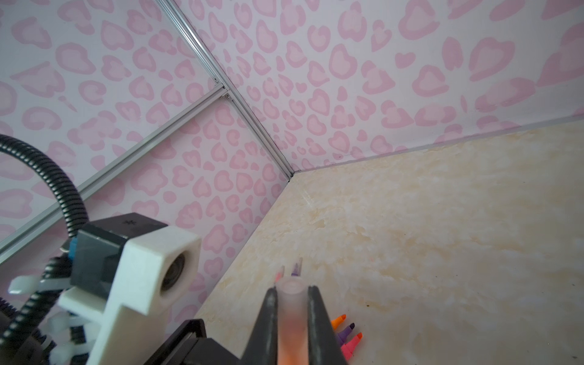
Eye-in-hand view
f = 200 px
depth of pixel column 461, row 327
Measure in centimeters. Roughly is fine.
23
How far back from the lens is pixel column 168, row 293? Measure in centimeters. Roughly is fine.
10
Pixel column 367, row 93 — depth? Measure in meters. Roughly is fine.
0.50
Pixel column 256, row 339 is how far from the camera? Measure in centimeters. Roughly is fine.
6
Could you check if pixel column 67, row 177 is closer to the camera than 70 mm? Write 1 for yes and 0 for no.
0
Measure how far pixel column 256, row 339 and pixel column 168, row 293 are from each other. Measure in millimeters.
61
